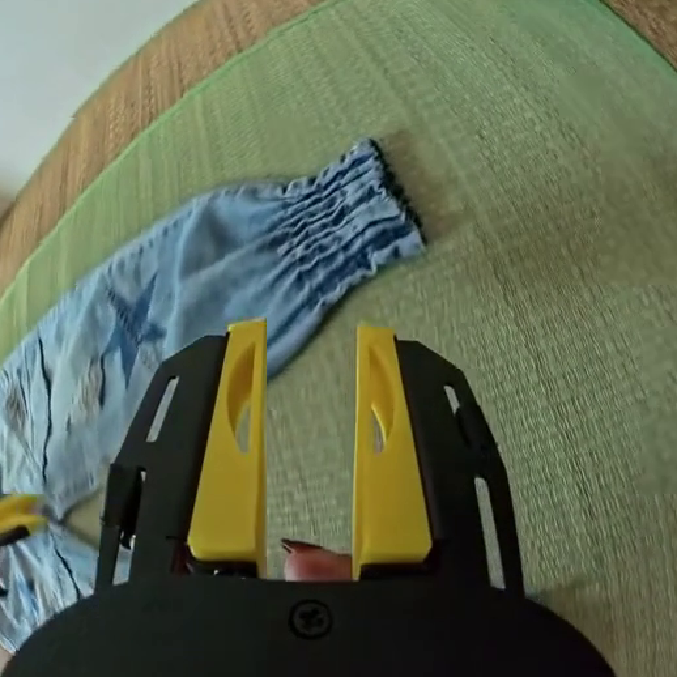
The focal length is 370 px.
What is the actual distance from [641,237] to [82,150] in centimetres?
77.4

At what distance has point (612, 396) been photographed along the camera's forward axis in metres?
0.18

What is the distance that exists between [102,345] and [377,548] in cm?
41.8

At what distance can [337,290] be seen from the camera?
0.25m

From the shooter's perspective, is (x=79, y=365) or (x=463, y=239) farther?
(x=79, y=365)

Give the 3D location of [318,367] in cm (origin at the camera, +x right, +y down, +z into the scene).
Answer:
(-1.4, 2.0, 25.5)

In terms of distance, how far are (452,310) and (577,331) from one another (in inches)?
3.02

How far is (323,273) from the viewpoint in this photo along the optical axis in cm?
25.7

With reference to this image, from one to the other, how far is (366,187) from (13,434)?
649 millimetres

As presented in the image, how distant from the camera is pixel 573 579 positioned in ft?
0.54

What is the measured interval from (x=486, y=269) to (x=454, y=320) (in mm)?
38

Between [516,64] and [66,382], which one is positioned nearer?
[516,64]

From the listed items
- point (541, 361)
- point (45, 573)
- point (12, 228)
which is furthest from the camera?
point (12, 228)

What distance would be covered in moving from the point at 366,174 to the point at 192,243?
0.565 ft

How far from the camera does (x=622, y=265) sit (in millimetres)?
183

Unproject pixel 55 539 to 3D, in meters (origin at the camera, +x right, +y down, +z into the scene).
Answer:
(-0.382, 0.276, 0.365)

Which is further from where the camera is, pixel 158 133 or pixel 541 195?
pixel 158 133

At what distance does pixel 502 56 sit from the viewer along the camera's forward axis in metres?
0.23

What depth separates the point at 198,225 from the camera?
319 mm

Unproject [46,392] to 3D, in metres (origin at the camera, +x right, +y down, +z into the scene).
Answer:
(-0.414, 0.078, 0.420)

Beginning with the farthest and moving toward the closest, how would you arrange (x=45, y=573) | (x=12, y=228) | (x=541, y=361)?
(x=12, y=228) > (x=45, y=573) > (x=541, y=361)

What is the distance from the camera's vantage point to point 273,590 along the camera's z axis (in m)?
0.05

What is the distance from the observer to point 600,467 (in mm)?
172
